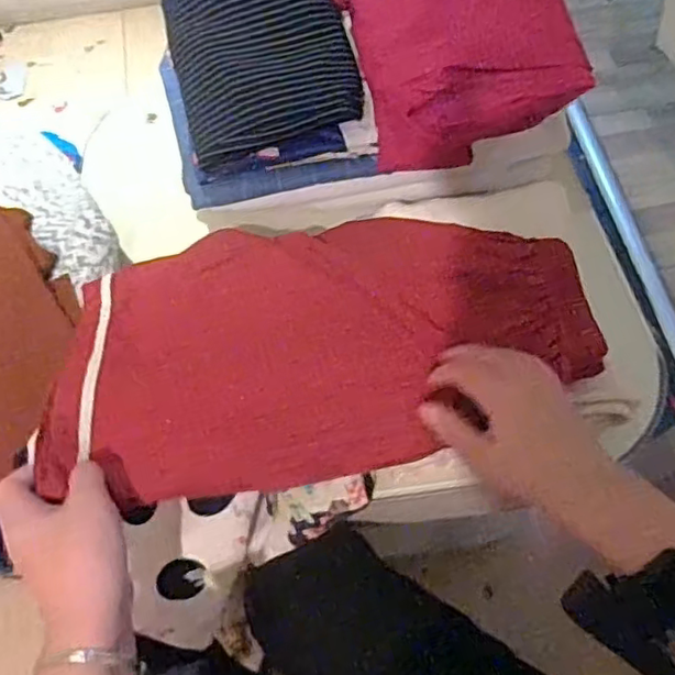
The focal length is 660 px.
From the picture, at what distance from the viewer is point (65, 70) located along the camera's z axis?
1518mm

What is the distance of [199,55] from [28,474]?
0.38 meters

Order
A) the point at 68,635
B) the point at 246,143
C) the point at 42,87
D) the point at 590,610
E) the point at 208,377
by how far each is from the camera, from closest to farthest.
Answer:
the point at 68,635 < the point at 590,610 < the point at 208,377 < the point at 246,143 < the point at 42,87

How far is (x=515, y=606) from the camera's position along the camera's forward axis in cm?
60.6

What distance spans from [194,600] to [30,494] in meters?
0.18

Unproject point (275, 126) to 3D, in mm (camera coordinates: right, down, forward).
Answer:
(-58, -195, 601)

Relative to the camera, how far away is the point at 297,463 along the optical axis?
0.54 meters

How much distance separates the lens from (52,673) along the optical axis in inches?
15.25

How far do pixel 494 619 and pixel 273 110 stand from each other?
501mm

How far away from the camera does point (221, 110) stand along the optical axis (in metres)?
0.60

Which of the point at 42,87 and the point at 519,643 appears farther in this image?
the point at 42,87

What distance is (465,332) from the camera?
528mm

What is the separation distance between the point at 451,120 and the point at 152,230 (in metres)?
0.34

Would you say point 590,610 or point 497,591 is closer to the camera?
point 590,610

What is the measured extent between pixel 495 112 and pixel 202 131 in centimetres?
26.6

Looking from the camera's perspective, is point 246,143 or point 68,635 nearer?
point 68,635

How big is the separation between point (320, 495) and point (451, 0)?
45.0 centimetres

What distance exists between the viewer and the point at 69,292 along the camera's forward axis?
0.62 metres

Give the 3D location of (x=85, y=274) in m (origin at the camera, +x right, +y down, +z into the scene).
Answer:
(-0.236, -0.060, 0.625)

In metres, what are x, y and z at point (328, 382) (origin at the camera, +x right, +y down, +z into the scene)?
(-0.007, 0.036, 0.552)

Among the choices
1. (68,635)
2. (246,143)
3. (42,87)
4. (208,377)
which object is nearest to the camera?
(68,635)

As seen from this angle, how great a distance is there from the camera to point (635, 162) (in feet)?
4.48

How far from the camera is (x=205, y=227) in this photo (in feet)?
2.33
